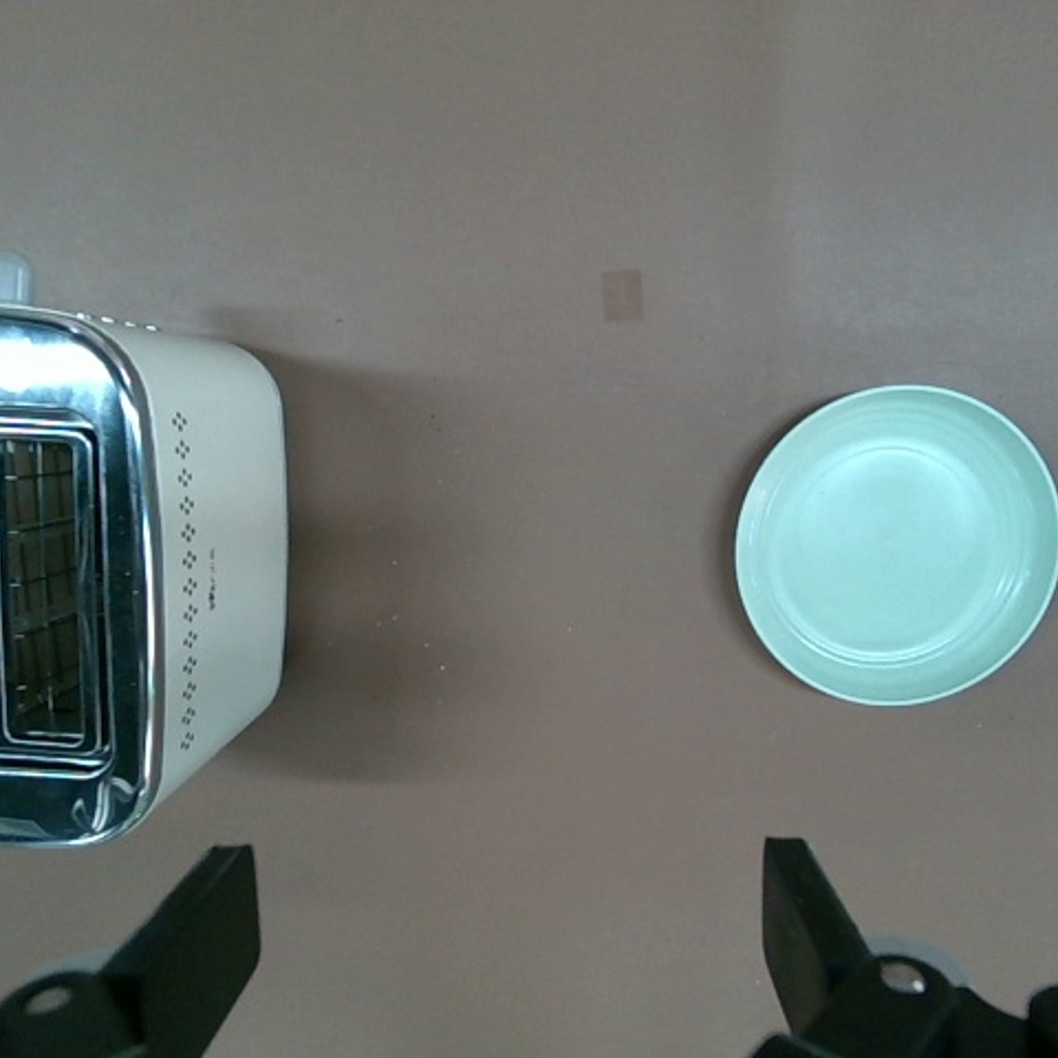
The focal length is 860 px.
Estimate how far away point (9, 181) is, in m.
0.525
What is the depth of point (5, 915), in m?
0.604
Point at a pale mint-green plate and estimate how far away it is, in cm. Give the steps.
Pixel: (898, 560)
Edge pixels: (899, 386), (899, 704)
Size in pixels = 704 - 386 = 318 px
True size ≈ 19.8 cm
Distance = focal length · true size / size in pixels = 860 · 19.8 / 318 = 53.5 cm
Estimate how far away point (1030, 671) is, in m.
0.551
